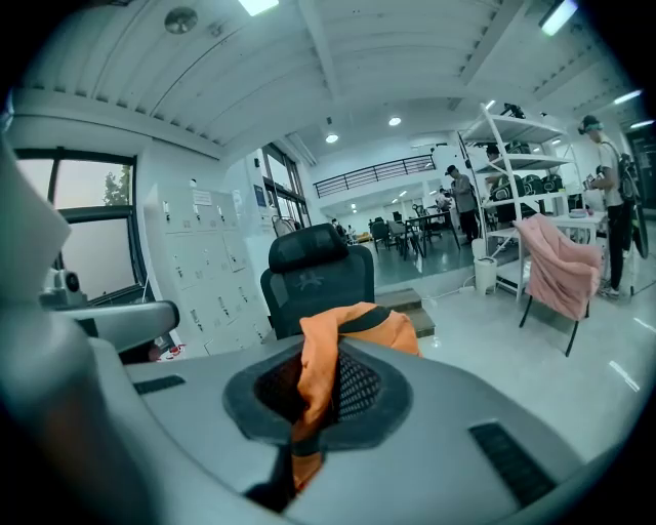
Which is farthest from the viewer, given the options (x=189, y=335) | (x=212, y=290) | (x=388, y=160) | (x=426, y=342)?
(x=388, y=160)

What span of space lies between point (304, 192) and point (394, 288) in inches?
184.28

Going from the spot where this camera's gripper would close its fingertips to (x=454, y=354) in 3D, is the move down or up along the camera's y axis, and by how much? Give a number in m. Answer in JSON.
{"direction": "down", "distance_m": 0.640}

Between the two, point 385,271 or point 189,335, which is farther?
point 385,271

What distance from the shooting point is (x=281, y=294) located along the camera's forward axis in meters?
0.674

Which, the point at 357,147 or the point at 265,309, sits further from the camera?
the point at 357,147

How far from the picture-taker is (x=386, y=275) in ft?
7.147

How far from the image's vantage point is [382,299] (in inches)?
66.25

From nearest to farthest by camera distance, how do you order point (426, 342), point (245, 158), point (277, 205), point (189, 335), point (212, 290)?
point (189, 335), point (426, 342), point (212, 290), point (245, 158), point (277, 205)

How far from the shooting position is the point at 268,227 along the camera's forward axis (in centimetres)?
297.3

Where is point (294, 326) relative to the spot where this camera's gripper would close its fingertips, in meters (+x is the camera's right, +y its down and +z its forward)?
(-0.128, 0.232, 0.534)

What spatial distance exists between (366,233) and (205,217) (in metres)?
4.806

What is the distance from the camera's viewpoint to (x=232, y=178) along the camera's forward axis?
2183 millimetres

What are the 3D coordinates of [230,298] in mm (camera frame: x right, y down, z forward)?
(-944, 374, 1374)

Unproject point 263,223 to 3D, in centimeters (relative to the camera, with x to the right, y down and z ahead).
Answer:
(-120.4, -74.2, 286.8)

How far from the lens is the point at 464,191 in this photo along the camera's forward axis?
2.082 meters

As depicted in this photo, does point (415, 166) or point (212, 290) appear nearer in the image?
point (212, 290)

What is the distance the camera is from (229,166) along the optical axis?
208.2 cm

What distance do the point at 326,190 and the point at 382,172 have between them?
6.533 feet

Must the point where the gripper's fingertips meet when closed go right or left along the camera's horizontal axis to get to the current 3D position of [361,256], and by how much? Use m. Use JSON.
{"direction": "right", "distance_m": 0.155}

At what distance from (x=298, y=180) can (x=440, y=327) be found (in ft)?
18.728

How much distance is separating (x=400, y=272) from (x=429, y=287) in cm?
52.5

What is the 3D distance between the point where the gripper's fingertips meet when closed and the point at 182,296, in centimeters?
137.4

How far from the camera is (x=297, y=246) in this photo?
66.1 centimetres

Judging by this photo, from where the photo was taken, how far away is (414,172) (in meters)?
4.373

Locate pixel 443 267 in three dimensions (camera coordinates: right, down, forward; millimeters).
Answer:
(1595, 82, 1819)

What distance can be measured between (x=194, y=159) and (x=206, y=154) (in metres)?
0.216
